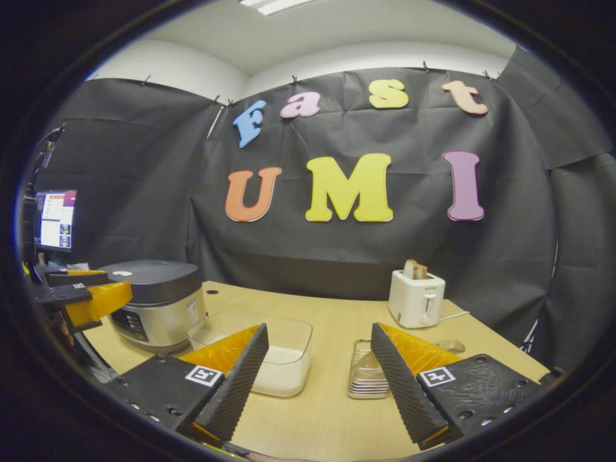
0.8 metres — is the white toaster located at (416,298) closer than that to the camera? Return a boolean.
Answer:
True
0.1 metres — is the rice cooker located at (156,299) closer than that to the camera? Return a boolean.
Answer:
False
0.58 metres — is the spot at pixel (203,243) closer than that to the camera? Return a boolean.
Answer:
False
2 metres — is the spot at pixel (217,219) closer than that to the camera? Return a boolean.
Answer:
True
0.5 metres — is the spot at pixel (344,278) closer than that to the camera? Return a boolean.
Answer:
False
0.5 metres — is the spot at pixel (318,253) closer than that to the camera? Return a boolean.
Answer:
False
